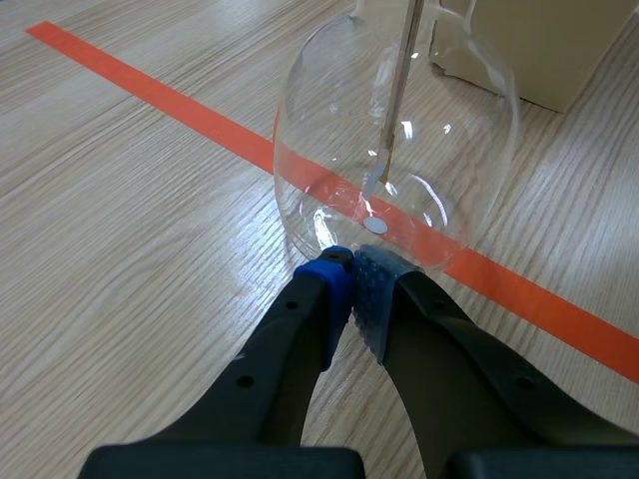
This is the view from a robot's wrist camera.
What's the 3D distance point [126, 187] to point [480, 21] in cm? 23.1 centimetres
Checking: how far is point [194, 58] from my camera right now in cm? 27.8 centimetres
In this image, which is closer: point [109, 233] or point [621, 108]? Point [109, 233]
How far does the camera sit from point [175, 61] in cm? 27.6 centimetres
